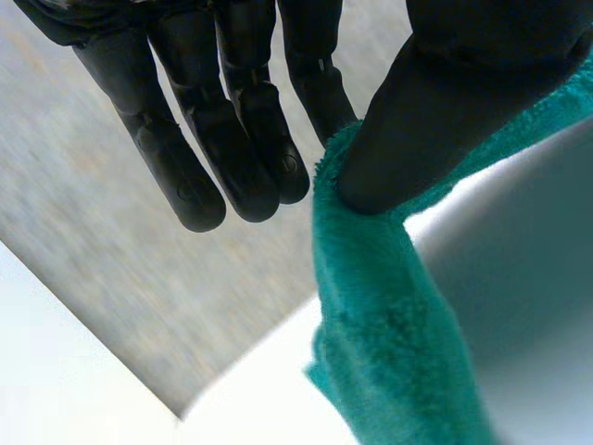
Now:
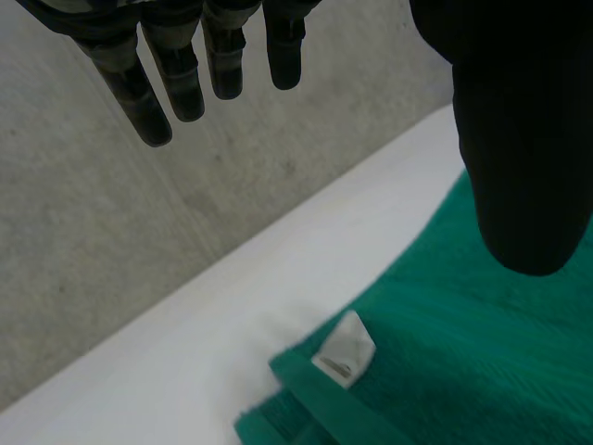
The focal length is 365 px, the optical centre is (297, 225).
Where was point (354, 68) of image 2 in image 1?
out of view
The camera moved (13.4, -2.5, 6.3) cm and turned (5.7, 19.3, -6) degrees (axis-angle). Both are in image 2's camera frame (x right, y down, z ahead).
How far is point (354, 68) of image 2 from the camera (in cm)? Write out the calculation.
Match in image 1: out of view, so can't triangulate
Depth ~ 76.1 cm
